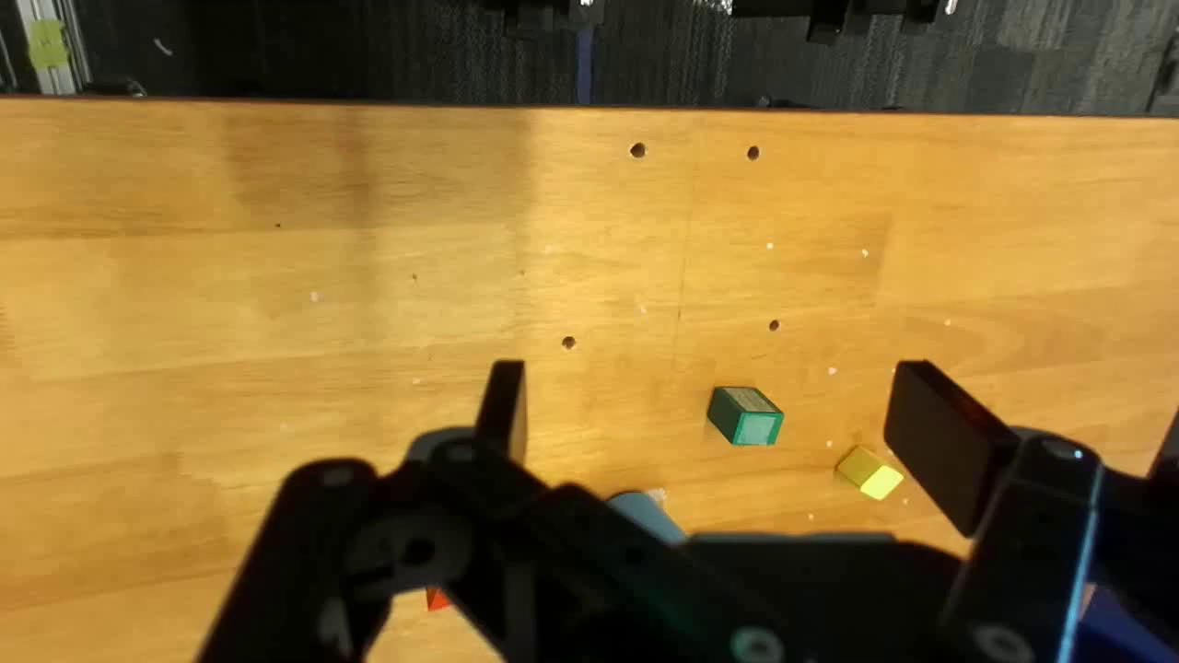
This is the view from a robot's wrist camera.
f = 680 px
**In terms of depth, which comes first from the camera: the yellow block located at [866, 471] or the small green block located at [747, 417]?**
small green block

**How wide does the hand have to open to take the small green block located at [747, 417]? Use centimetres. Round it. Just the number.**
6

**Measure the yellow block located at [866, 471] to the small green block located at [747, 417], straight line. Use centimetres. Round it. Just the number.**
17

